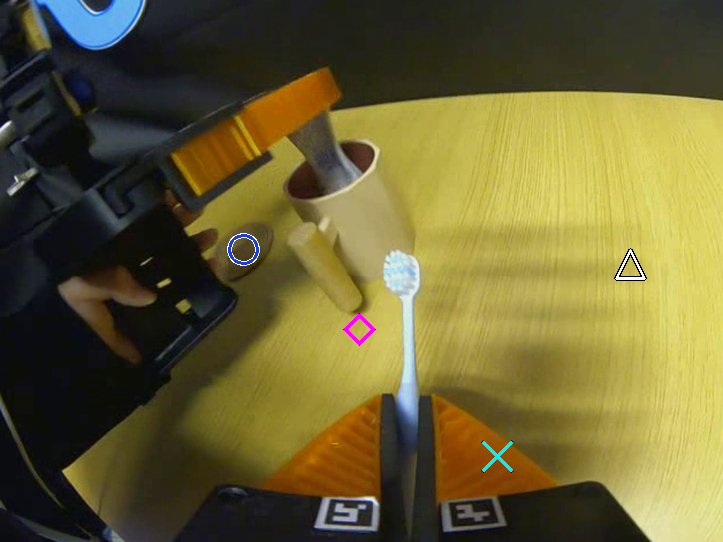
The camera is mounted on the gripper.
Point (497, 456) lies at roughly four inches from the camera.
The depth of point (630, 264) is eight inches.
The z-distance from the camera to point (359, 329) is eleven inches.
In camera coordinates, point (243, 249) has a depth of sixteen inches.
